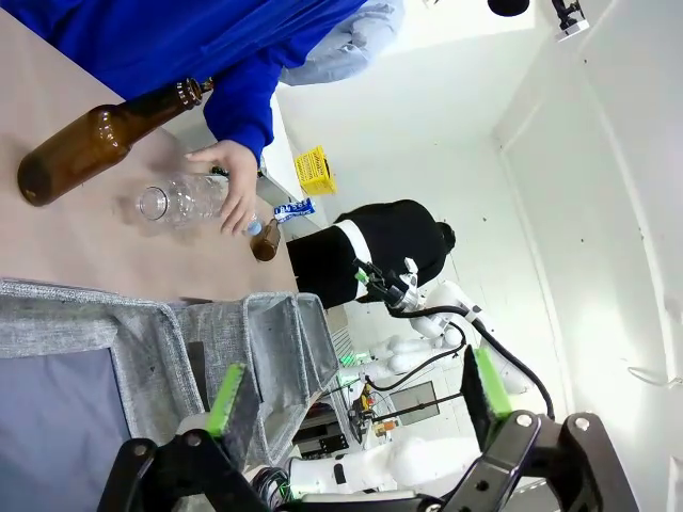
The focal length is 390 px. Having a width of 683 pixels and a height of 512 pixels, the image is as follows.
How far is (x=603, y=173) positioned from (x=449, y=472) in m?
2.049

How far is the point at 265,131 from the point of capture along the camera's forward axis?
1.964 ft

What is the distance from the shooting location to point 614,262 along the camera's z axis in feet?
6.992

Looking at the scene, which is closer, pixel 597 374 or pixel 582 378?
pixel 597 374

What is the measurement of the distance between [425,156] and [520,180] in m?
0.973

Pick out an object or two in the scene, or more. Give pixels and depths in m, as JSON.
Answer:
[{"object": "grey basket", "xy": [215, 341], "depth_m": 0.427}]

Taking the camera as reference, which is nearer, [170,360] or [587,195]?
[170,360]

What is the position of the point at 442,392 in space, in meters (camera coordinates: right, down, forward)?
(0.948, 1.235, 3.442)

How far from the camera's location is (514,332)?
136.97 inches

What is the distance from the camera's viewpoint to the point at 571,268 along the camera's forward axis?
2.784 metres

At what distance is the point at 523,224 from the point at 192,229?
11.437ft

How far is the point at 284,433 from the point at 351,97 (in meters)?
2.374

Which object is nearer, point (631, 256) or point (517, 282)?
point (631, 256)

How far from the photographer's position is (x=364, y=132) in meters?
3.052

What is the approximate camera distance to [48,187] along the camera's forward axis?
0.872ft

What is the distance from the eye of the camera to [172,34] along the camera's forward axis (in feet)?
1.346

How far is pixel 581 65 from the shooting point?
173.4cm

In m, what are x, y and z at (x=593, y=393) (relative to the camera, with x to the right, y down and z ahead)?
(2.239, 1.169, 2.788)
